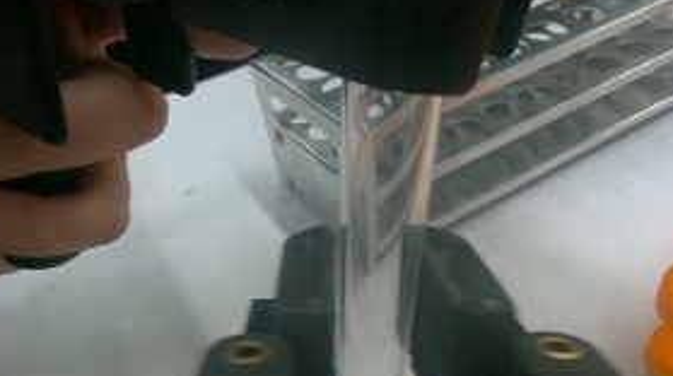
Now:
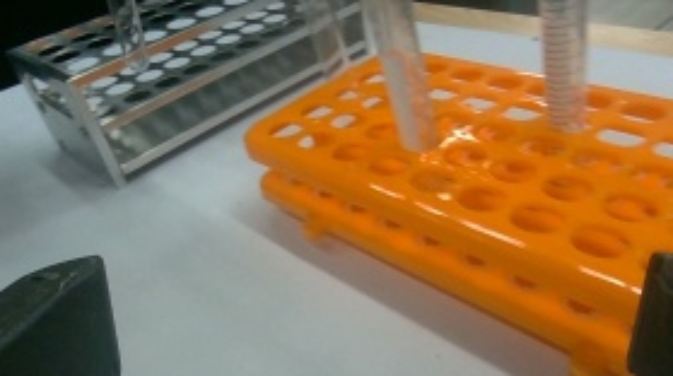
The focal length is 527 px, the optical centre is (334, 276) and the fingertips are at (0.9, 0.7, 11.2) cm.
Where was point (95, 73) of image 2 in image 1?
[394, 124]
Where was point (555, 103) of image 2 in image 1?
out of view
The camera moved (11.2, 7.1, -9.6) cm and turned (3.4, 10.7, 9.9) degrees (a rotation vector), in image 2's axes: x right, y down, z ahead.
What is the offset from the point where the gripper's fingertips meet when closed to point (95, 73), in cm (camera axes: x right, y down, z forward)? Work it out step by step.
Same point in image 1: (394, 124)
Lens distortion: small
Corrected for the turn = (394, 124) rotated by (-3.4, -10.7, -9.9) degrees = (272, 158)
Parallax in x = 272 - 95 = 177 px
Pixels from centre = 272 - 334 = -62 px
Depth = (focal length × move right - pixels from centre × move ahead) / parallax = (527 × 11.2 - (-62) × (-9.6)) / 177 = (5902.4 - 595.2) / 177 = 5307.2 / 177 = 30.0 cm
Right of the camera ≈ -13.7 cm
Down from the camera ≈ -11.7 cm
Offset = (right, down, depth) - fingertips = (-13.7, -11.7, 30.0) - (0.9, 0.7, 11.2) = (-14.6, -12.4, 18.8) cm
Between the fingers? no
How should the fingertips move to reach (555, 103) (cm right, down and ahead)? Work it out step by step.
Same point in image 1: out of view, so can't triangulate
Depth by eye ≈ 21.6 cm
Right of the camera = (x - centre x) × depth / focal length = (555 - 334) × 21.6 / 527 = 9.1 cm
Down from the camera = (y - centre y) × depth / focal length = (103 - 276) × 21.6 / 527 = -7.1 cm
Offset = (right, down, depth) - fingertips = (9.1, -7.1, 21.6) - (0.9, 0.7, 11.2) = (8.2, -7.8, 10.4) cm
Between the fingers? no
